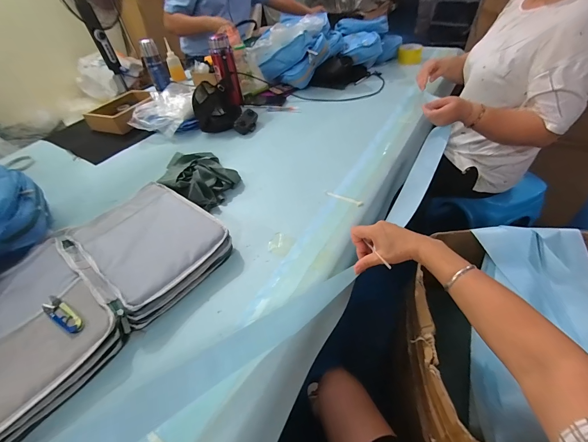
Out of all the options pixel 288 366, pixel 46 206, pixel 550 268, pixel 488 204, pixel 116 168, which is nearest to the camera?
pixel 288 366

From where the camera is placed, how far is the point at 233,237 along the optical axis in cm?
60.7

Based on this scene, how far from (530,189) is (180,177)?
1155mm

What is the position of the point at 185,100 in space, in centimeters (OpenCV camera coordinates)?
(-36.8, -40.8, 93.6)

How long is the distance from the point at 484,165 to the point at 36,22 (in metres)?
2.50

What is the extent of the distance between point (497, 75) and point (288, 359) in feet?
2.86

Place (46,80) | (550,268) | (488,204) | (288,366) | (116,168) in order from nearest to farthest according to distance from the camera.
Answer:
(288,366), (550,268), (116,168), (488,204), (46,80)

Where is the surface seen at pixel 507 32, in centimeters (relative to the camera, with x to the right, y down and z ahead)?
(56.3, -49.6, 72.7)

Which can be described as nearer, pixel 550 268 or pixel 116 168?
pixel 550 268

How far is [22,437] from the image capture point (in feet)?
1.23

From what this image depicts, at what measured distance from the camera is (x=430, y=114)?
712mm

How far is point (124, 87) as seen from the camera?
5.619 feet

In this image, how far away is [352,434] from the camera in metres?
0.53

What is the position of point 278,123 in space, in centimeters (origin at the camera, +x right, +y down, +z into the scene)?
(-5.4, -33.4, 94.3)

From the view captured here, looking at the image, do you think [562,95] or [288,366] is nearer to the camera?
[288,366]

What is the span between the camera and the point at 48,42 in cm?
173.5

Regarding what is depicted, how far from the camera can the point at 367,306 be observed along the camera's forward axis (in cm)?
95.0

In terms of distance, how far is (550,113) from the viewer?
2.186 ft

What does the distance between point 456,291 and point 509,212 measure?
0.78 m

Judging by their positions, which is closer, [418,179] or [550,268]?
[550,268]

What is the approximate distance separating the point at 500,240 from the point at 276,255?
0.47 metres

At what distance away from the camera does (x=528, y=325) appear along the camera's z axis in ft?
1.06

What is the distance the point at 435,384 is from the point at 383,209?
0.38m
